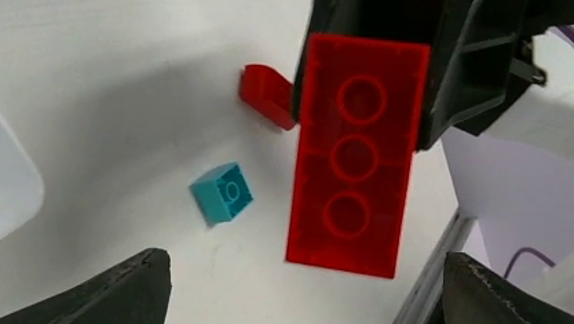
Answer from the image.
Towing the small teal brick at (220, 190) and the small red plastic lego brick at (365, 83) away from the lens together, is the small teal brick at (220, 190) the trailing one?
No
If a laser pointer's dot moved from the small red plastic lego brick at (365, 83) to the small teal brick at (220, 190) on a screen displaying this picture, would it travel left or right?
Left
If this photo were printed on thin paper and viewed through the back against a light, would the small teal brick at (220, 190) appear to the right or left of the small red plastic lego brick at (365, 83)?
Right
